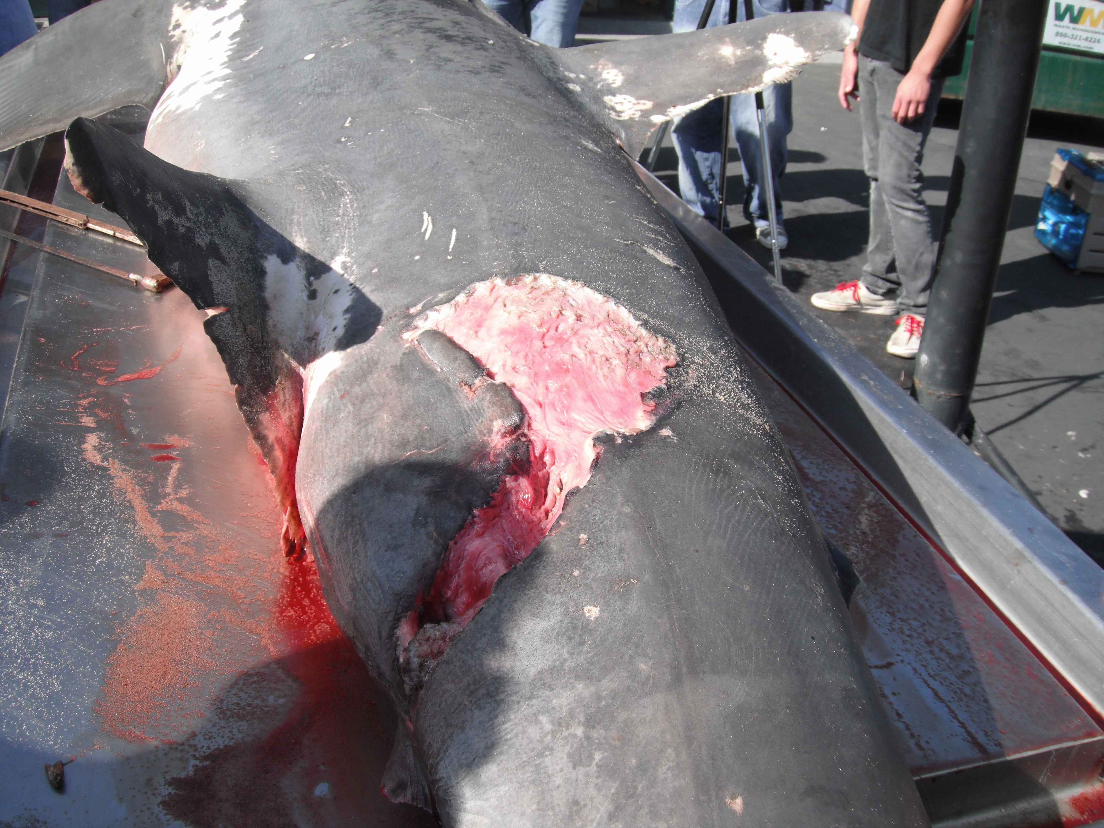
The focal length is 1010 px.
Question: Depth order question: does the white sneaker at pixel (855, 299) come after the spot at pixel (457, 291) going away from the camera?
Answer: yes

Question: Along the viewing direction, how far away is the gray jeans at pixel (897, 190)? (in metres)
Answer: ~3.080 metres

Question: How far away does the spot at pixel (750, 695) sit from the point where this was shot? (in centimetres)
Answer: ~115.3 centimetres

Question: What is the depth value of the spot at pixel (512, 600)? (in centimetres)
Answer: ~121.5 centimetres

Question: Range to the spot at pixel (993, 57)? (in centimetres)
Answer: ~199.7 centimetres

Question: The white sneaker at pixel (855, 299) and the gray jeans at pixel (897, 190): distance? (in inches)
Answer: ~20.6 inches

